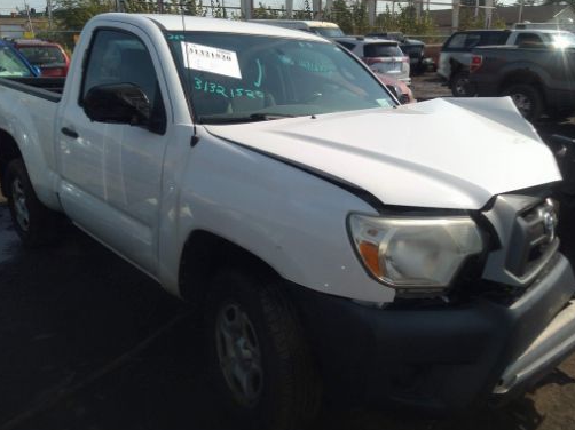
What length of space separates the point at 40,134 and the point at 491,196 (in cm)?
340

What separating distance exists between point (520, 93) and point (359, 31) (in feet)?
75.0

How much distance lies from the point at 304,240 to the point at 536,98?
9299mm

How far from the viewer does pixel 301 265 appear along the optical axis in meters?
2.05

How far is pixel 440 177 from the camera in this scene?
2152mm

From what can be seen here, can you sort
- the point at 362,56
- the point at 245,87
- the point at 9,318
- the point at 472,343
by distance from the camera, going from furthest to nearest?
1. the point at 362,56
2. the point at 9,318
3. the point at 245,87
4. the point at 472,343

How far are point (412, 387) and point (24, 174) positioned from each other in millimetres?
3760

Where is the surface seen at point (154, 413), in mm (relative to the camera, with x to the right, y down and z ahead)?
(-630, 938, 2785)

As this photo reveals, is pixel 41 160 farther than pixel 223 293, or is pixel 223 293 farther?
pixel 41 160

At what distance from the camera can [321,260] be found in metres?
2.00

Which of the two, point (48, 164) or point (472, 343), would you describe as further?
point (48, 164)

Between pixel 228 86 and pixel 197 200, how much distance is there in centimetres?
79

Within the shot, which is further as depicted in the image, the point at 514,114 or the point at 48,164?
the point at 48,164

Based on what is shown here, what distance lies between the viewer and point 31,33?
960 inches

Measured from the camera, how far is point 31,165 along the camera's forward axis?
14.4ft

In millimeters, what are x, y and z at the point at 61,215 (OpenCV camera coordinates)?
(-1870, 3, 4824)

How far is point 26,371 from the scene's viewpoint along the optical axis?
10.4ft

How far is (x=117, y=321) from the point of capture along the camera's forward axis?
367 cm

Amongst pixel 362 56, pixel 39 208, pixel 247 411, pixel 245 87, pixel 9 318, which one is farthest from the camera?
pixel 362 56

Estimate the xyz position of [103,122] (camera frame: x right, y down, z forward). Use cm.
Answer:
(-102, -51, 322)

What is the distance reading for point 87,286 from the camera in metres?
4.19

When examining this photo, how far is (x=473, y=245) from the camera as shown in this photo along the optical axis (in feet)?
6.58

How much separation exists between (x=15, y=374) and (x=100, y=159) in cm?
124
